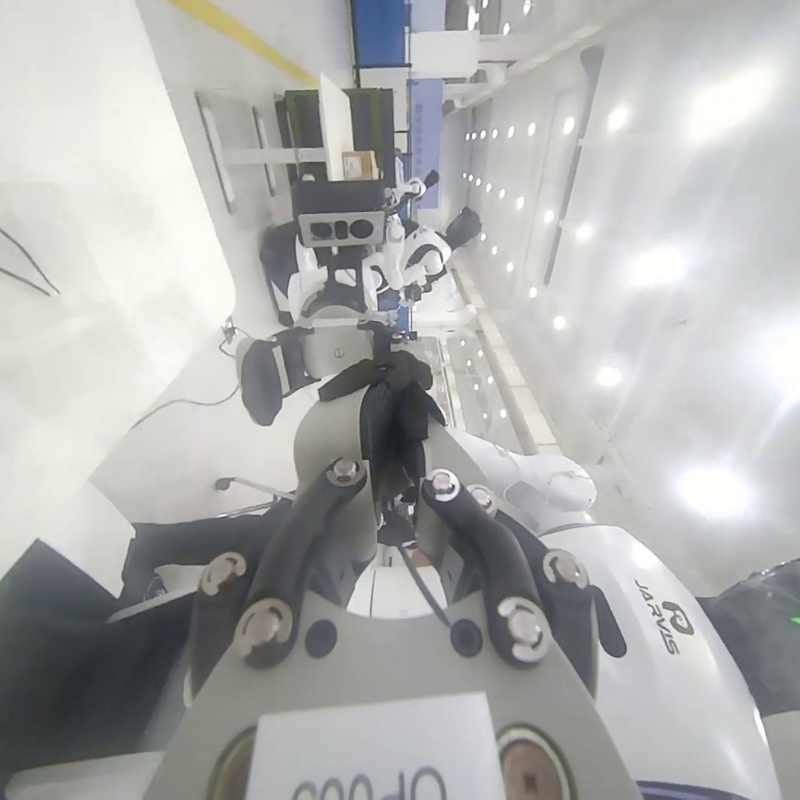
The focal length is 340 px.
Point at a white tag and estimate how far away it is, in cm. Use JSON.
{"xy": [429, 748], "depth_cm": 4.7}
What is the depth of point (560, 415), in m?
5.50
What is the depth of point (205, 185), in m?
1.63
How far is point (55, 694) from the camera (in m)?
0.51
